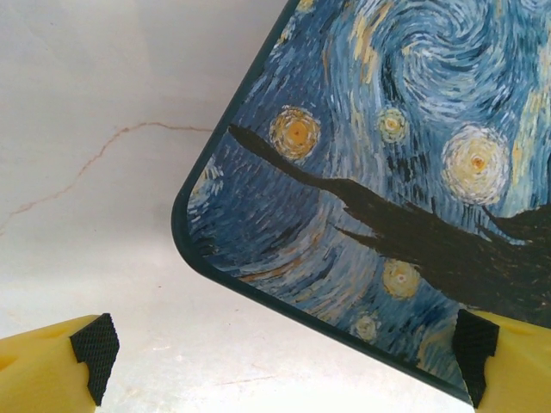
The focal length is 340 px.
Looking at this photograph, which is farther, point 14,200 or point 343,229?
point 14,200

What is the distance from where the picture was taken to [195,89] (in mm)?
152

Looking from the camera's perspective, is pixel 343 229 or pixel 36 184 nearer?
pixel 343 229

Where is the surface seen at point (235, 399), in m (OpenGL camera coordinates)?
(-0.018, -0.087, -0.151)

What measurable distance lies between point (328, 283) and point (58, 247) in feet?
0.361

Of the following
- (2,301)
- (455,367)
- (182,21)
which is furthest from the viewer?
(182,21)

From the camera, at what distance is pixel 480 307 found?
0.343 feet

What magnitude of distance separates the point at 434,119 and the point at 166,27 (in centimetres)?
12.0

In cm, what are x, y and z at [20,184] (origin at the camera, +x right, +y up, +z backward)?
(-10.3, 0.9, -13.4)

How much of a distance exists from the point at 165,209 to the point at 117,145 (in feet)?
0.110

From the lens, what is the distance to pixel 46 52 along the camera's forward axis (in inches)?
5.45

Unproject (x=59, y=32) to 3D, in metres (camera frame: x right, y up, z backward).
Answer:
(-0.090, 0.073, -0.140)

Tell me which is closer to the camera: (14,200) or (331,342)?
(14,200)

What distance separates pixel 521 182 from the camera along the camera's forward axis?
0.108 metres

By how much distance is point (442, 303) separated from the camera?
0.103m

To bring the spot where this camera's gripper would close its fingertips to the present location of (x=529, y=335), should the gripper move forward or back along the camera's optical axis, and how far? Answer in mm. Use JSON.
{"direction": "back", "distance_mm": 19}

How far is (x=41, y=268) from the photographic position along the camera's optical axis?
0.443 feet

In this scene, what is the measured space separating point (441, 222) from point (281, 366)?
0.326 ft

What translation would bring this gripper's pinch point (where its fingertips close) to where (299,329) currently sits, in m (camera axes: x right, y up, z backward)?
(0.009, -0.023, -0.066)

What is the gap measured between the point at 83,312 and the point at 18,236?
0.040 metres

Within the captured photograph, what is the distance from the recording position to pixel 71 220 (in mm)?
138

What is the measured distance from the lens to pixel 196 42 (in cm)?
15.3

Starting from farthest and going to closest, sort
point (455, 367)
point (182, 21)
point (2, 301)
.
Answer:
1. point (182, 21)
2. point (2, 301)
3. point (455, 367)

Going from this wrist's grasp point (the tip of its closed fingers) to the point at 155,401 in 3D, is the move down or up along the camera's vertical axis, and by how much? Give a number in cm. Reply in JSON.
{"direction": "down", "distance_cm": 4.9}

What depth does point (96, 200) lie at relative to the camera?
0.141 m

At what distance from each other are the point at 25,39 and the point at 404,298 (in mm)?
174

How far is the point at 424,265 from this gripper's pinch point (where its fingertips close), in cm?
4.8
